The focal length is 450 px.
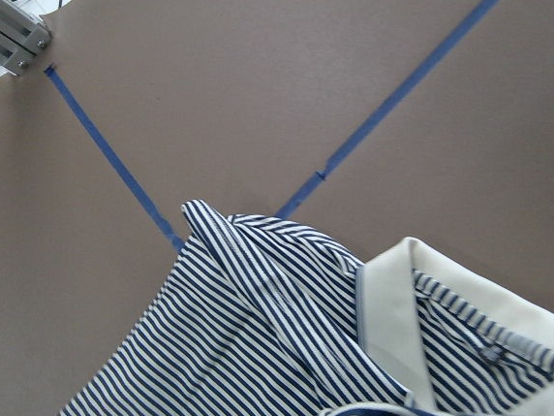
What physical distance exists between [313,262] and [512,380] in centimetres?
13.9

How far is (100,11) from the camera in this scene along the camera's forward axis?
1.690ft

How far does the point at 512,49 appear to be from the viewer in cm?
32.2

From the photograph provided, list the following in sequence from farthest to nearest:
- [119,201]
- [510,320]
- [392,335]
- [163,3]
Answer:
[163,3], [119,201], [392,335], [510,320]

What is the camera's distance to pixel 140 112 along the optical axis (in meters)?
0.448

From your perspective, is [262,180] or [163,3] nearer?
[262,180]

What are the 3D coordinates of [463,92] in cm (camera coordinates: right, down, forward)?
(13.7, -8.5, 32.8)

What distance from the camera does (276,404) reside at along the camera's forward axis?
0.304 m

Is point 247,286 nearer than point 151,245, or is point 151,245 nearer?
point 247,286

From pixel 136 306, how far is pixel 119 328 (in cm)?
2.3

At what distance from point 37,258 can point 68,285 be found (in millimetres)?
54

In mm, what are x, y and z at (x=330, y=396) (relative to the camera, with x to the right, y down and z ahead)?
(33, 117, 277)

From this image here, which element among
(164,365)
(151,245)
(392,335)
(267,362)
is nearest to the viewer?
(392,335)

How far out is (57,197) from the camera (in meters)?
0.460

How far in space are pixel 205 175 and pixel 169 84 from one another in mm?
112

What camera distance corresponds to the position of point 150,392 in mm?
343

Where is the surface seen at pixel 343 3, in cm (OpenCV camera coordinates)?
(5.8, -17.8, 39.1)

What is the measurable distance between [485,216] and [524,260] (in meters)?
0.036

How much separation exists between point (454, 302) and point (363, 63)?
0.204 m

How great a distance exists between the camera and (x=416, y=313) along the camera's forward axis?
0.276 meters

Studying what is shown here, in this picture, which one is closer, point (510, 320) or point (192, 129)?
point (510, 320)

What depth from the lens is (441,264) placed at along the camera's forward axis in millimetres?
281

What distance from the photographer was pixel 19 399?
40.7cm
